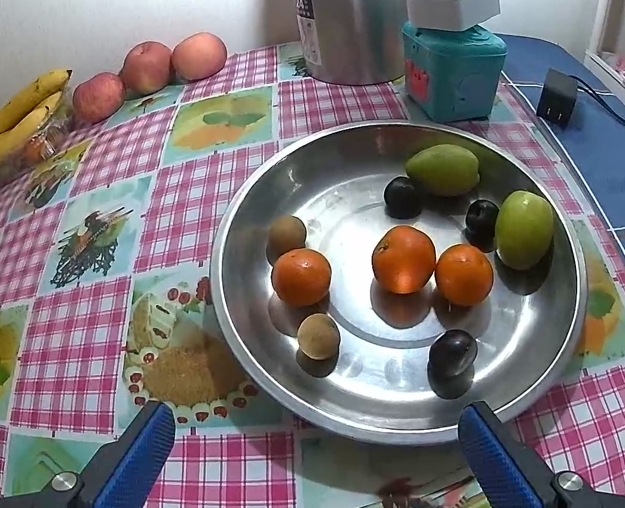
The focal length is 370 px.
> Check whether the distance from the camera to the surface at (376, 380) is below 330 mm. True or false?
true
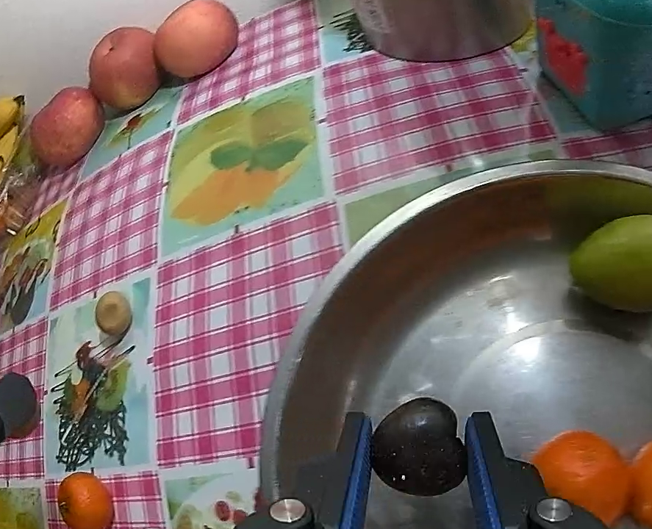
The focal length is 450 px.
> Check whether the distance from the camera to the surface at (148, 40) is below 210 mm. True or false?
false
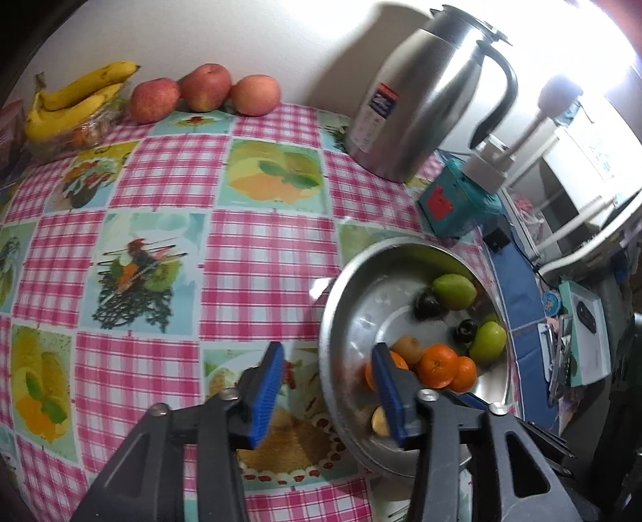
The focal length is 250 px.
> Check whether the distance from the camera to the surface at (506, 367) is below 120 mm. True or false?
false
